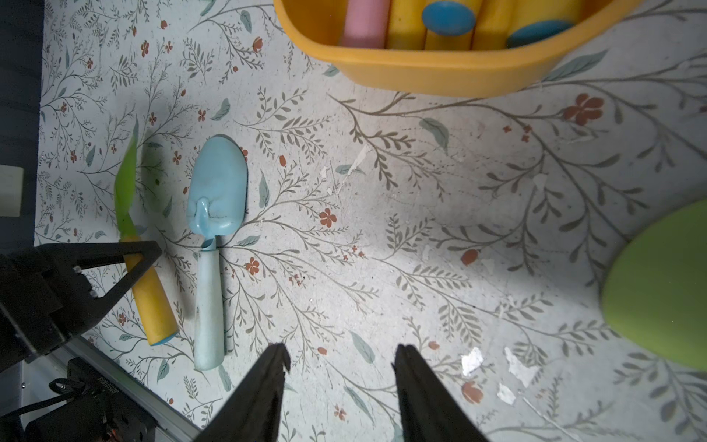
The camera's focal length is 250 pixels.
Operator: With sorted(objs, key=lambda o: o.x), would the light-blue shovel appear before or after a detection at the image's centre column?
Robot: before
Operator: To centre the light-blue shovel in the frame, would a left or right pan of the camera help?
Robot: left
